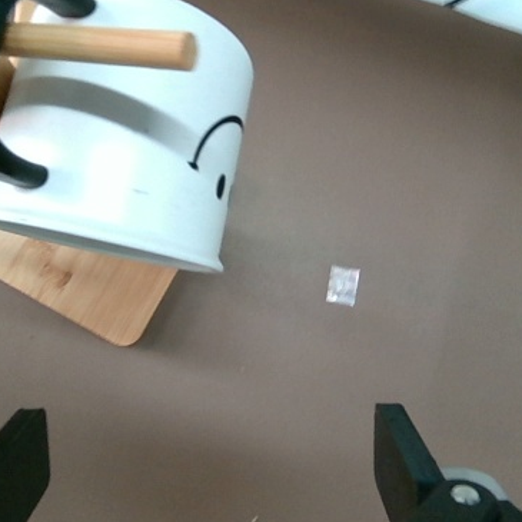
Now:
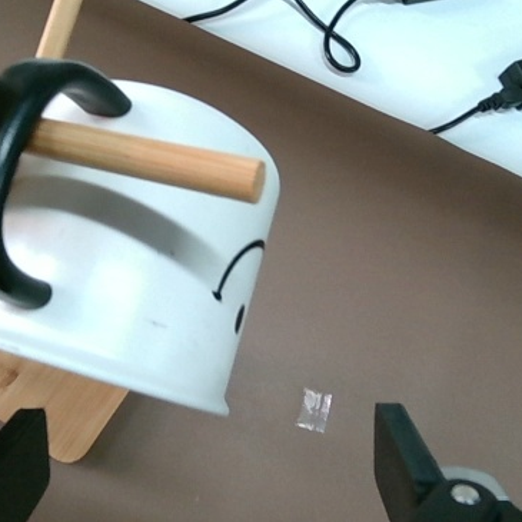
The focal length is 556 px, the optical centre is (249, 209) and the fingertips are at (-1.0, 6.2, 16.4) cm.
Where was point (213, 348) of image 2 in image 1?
[195, 211]
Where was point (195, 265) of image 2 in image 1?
[168, 139]
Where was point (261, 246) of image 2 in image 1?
[236, 122]
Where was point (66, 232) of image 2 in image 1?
[56, 123]
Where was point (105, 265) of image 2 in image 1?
[92, 147]
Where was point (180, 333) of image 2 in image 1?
[161, 198]
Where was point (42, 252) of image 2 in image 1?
[38, 142]
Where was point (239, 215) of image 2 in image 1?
[208, 93]
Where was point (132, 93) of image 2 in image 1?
out of view
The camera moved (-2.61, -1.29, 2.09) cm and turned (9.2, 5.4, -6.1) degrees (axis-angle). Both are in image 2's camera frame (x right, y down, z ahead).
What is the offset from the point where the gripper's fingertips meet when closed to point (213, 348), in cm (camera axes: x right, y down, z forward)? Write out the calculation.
Match in image 1: (195, 211)
Lens distortion: small
Corrected for the turn = (195, 211) rotated by (-9.2, -5.4, 6.1) degrees = (136, 293)
Disparity in x = 136 - 213 = -77 px
Pixels from centre = 136 - 249 = -113 px
Depth = (focal length * move right - pixels from centre * move ahead) / disparity = (556 * (-2.61) - (-113) * 2.09) / (-77) = (-1451.16 - (-236.17)) / (-77) = -1214.99 / (-77) = 15.8 cm
Right of the camera = (x - centre x) * depth / focal length = (213 - 249) * 15.8 / 556 = -1.0 cm
Down from the camera = (y - centre y) * depth / focal length = (348 - 209) * 15.8 / 556 = 4.0 cm
Offset = (right, down, depth) - fingertips = (-1.0, 4.0, 15.8) - (-1.0, 6.2, 16.4) = (0.0, -2.2, -0.6) cm
Between the fingers? no
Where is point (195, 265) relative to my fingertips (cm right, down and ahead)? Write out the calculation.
Match in image 1: (168, 139)
Lens distortion: small
Corrected for the turn = (168, 139) rotated by (-9.2, -5.4, 6.1) degrees = (118, 217)
Disparity in x = 118 - 195 = -77 px
Pixels from centre = 118 - 249 = -131 px
Depth = (focal length * move right - pixels from centre * move ahead) / disparity = (556 * (-2.61) - (-131) * 2.09) / (-77) = (-1451.16 - (-273.79)) / (-77) = -1177.37 / (-77) = 15.3 cm
Right of the camera = (x - centre x) * depth / focal length = (195 - 249) * 15.3 / 556 = -1.5 cm
Down from the camera = (y - centre y) * depth / focal length = (265 - 209) * 15.3 / 556 = 1.5 cm
Offset = (right, down, depth) - fingertips = (-1.5, 1.5, 15.3) - (-1.0, 6.2, 16.4) = (-0.5, -4.7, -1.1) cm
Between the fingers? no
